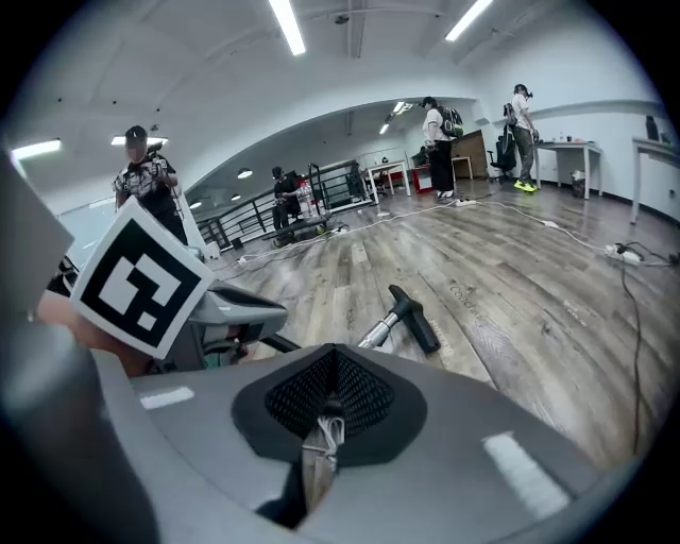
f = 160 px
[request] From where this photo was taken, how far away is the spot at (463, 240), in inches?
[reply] 31.5 inches
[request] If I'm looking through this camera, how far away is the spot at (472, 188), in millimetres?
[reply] 2301 millimetres
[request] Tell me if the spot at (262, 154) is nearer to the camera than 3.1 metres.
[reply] No
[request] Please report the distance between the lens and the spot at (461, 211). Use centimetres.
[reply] 127.0 centimetres
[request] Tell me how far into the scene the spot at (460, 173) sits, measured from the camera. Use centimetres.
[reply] 420.1 centimetres
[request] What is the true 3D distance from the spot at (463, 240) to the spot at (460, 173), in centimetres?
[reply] 562.4 centimetres
